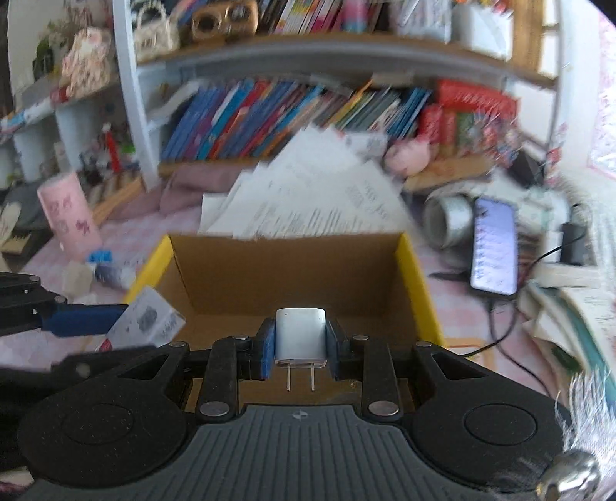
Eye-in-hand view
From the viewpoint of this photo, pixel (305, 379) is 27.1 centimeters away.
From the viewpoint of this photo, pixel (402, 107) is 53.4 centimeters away.
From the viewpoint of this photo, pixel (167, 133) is 67.1 centimeters away.
